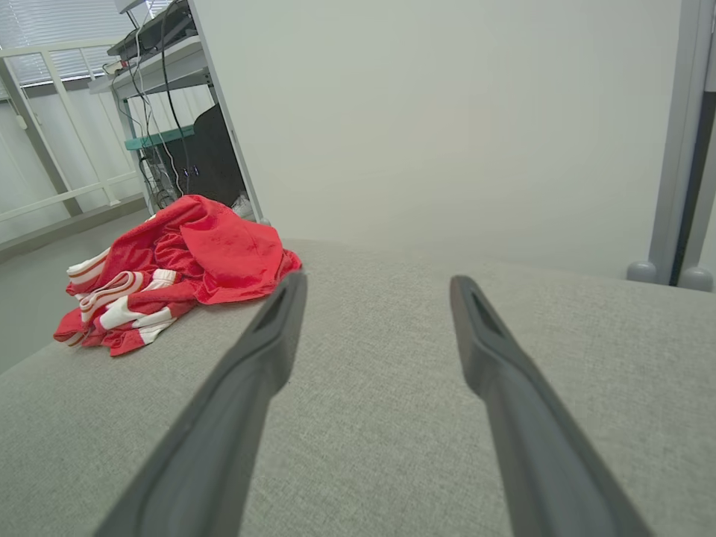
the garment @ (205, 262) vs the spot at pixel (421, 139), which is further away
the spot at pixel (421, 139)
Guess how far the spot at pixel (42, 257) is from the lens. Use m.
~2.366 m
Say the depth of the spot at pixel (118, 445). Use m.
~0.264 m
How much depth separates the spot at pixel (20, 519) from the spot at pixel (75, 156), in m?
~2.345 m
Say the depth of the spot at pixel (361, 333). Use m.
~0.309 m
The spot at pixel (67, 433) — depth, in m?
~0.291 m
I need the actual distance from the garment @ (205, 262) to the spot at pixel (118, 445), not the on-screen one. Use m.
~0.199 m
